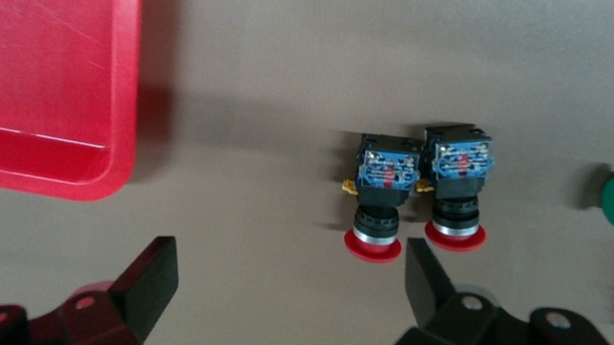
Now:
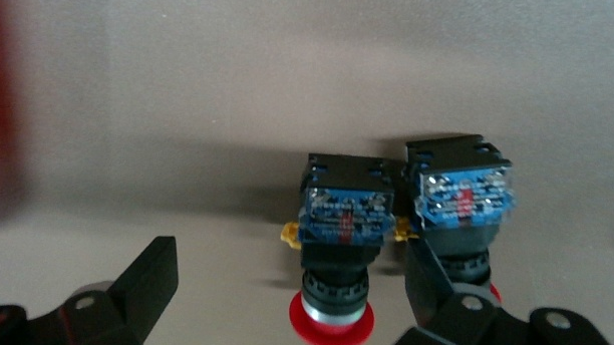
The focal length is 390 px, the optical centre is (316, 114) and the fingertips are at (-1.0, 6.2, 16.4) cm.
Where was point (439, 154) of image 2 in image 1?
[447, 134]
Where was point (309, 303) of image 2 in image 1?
[360, 230]
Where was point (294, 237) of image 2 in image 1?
[352, 187]
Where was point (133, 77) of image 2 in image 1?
[255, 65]
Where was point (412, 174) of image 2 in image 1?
[430, 145]
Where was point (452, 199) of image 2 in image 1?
[455, 160]
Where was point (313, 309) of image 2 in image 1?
[362, 234]
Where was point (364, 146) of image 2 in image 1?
[398, 129]
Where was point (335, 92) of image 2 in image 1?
[381, 92]
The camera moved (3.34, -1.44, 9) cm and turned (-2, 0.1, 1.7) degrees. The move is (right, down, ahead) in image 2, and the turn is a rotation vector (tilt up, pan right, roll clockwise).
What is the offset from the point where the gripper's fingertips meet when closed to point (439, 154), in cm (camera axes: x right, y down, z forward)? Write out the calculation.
Match in image 1: (447, 134)
Lens distortion: small
Without the rotation = (447, 134) rotated by (2, -0.1, -1.7) degrees = (446, 116)
Disparity in y = 116 - 154 = -38 px
Pixels from centre = 116 - 114 = 2 px
Depth = (focal length * move down - pixels from centre * move ahead) / disparity = (390 * (-1.44) - 2 * 9) / (-38) = (-561.6 - 18) / (-38) = -579.6 / (-38) = 15.3 cm
Right of the camera = (x - centre x) * depth / focal length = (439 - 316) * 15.3 / 390 = 4.8 cm
Down from the camera = (y - centre y) * depth / focal length = (154 - 114) * 15.3 / 390 = 1.6 cm
From the fingertips = (right, down, depth) - fingertips = (4.8, 1.6, 15.3) - (-1.0, 6.2, 16.4) = (5.8, -4.6, -1.1) cm
Would the fingertips close on that exact spot? no
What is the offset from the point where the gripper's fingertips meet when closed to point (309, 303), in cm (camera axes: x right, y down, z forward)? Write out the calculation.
Match in image 1: (360, 230)
Lens distortion: small
Without the rotation = (360, 230) rotated by (2, -0.1, -1.7) degrees = (362, 214)
Disparity in y = 214 - 303 = -89 px
Pixels from centre = 214 - 114 = 100 px
Depth = (focal length * move down - pixels from centre * move ahead) / disparity = (390 * (-1.44) - 100 * 9) / (-89) = (-561.6 - 900) / (-89) = -1461.6 / (-89) = 16.4 cm
Right of the camera = (x - centre x) * depth / focal length = (309 - 316) * 16.4 / 390 = -0.3 cm
Down from the camera = (y - centre y) * depth / focal length = (303 - 114) * 16.4 / 390 = 7.9 cm
From the fingertips = (right, down, depth) - fingertips = (-0.3, 7.9, 16.4) - (-1.0, 6.2, 16.4) = (0.7, 1.7, 0.0) cm
Would the fingertips close on that exact spot? maybe
